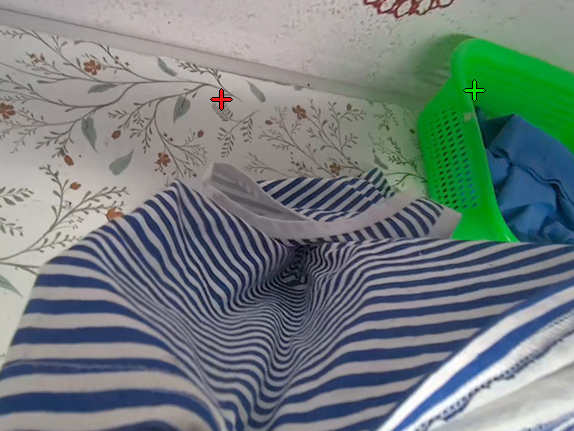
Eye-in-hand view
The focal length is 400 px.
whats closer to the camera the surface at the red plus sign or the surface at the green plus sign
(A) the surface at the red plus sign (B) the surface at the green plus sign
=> (A)
